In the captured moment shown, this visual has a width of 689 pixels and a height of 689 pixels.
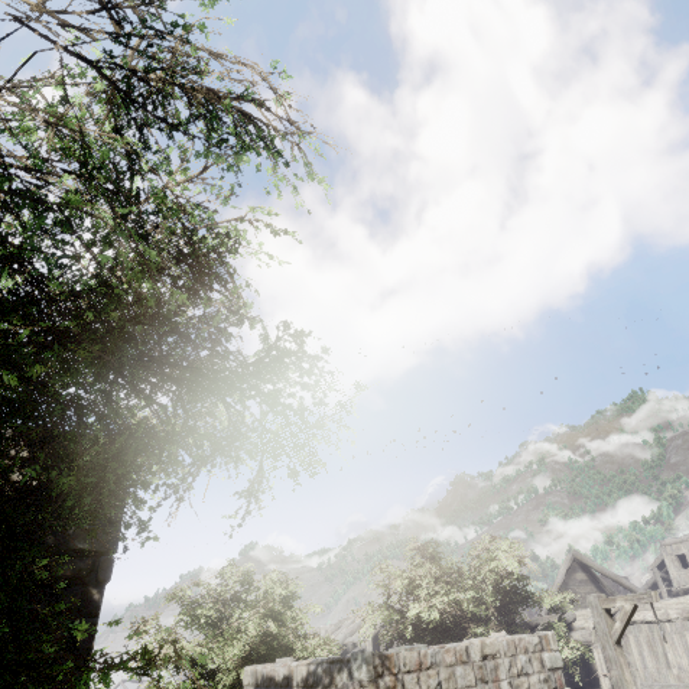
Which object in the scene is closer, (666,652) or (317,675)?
(317,675)

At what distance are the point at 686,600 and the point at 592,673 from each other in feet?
18.7

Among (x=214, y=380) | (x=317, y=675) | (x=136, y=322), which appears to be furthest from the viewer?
(x=317, y=675)

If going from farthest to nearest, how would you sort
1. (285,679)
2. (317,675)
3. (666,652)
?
(666,652) → (285,679) → (317,675)

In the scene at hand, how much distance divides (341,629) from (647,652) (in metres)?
20.6

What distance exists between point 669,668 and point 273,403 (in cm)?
2348

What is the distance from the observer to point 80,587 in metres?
7.35

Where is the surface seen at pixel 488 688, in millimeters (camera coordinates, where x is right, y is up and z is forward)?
(3224, -7610, 10025)

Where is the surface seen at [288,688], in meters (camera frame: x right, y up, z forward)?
(-1.29, -8.10, 10.97)

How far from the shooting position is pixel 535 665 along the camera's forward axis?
10972mm

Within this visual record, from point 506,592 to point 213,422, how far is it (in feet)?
53.0

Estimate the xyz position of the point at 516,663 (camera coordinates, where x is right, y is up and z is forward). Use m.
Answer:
(4.11, -7.58, 10.71)

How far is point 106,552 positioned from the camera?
25.3 feet

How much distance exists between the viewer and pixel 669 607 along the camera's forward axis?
60.3 ft

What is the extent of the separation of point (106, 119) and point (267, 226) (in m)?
1.97

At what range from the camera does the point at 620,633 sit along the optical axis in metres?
9.03

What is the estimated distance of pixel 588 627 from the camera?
739 inches

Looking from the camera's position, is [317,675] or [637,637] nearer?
[317,675]

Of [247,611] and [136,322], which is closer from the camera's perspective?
[136,322]

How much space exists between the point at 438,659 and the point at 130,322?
10007 mm

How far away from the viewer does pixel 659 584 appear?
33525 millimetres

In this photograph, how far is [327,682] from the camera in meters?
9.75

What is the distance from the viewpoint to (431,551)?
21.3m
